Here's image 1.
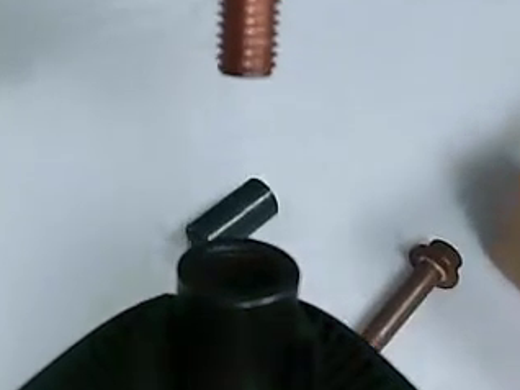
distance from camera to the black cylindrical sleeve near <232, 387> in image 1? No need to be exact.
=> 12 cm
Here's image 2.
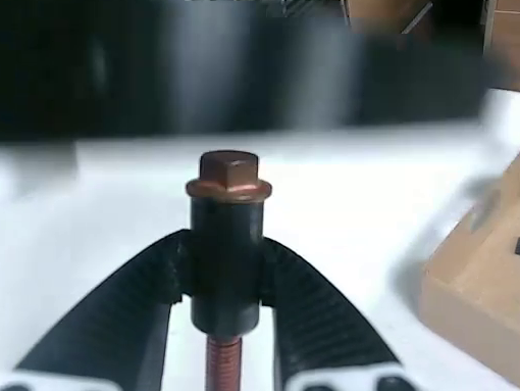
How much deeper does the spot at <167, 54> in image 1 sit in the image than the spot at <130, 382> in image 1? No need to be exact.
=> 24 cm
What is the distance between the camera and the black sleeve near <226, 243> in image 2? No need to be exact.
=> 13 cm
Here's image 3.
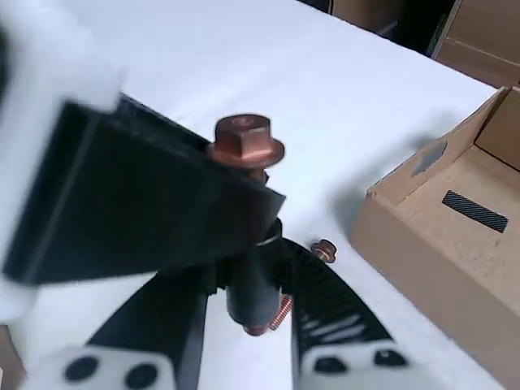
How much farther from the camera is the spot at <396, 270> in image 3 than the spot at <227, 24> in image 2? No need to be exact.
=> 14 cm
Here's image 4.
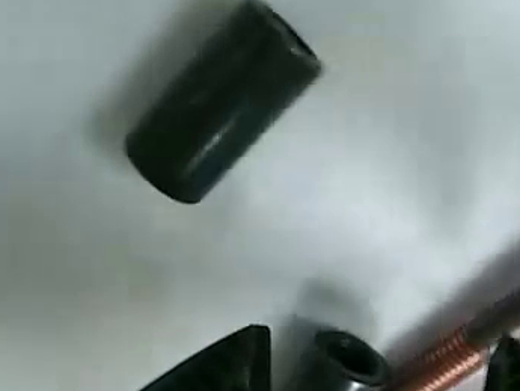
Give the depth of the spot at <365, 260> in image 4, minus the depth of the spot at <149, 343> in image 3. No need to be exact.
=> 6 cm
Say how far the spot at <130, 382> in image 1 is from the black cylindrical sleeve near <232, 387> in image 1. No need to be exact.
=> 2 cm
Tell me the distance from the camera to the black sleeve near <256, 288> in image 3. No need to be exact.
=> 12 cm
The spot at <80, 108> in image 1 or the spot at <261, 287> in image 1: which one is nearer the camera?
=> the spot at <261, 287> in image 1
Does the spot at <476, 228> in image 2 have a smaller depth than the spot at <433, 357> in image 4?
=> no
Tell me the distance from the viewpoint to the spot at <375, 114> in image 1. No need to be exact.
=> 34 cm
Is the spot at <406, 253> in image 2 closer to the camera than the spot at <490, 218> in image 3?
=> no
